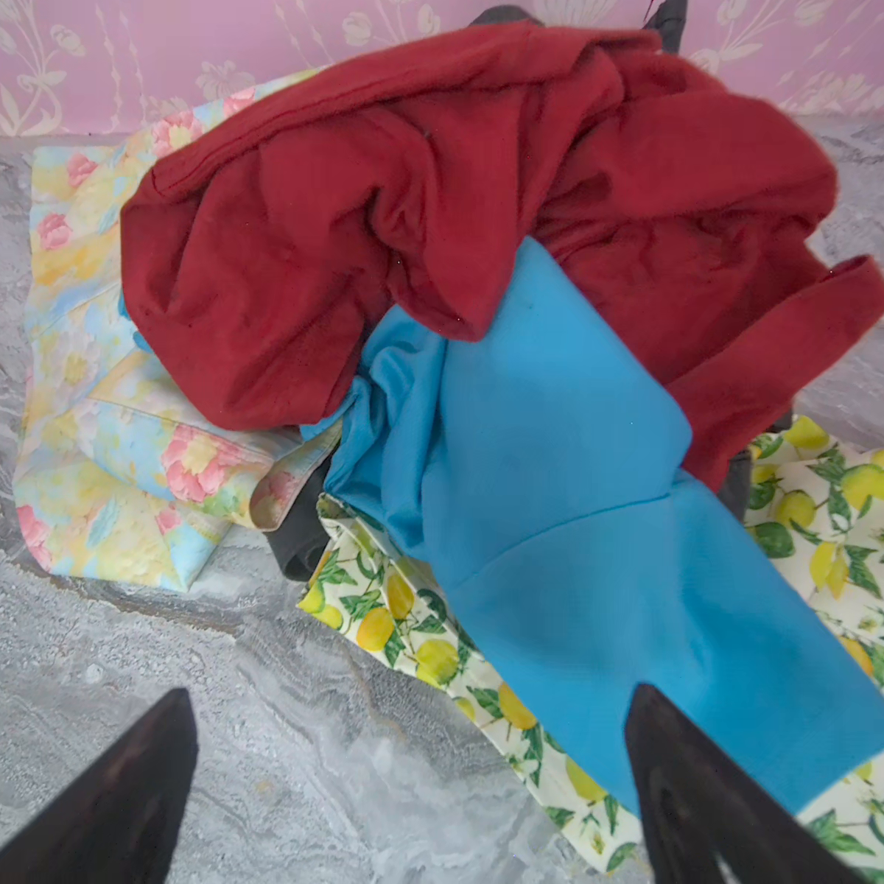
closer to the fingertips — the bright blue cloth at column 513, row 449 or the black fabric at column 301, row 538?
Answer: The bright blue cloth.
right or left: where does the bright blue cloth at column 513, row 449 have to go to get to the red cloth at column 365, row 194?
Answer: Left.
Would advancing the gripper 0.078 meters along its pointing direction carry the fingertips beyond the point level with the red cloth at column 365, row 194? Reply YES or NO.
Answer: NO.
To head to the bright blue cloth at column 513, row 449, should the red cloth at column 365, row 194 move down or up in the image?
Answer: Down.
